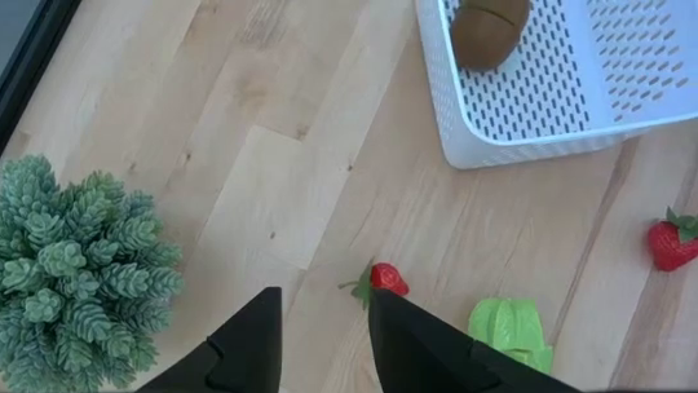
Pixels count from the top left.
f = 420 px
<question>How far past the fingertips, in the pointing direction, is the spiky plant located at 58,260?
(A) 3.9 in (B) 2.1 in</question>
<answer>A</answer>
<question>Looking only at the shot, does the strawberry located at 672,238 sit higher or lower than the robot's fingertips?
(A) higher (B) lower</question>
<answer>A</answer>
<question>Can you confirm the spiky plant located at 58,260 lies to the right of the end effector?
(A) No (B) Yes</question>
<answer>A</answer>
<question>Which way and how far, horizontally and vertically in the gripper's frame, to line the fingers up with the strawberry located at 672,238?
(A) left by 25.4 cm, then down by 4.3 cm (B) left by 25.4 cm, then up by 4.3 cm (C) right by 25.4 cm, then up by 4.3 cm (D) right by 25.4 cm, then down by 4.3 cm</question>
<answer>D</answer>
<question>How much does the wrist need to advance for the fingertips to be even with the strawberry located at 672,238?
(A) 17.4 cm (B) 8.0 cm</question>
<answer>A</answer>
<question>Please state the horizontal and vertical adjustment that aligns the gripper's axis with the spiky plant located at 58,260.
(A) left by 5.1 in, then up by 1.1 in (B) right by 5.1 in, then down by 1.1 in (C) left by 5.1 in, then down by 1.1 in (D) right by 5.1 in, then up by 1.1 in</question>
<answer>C</answer>
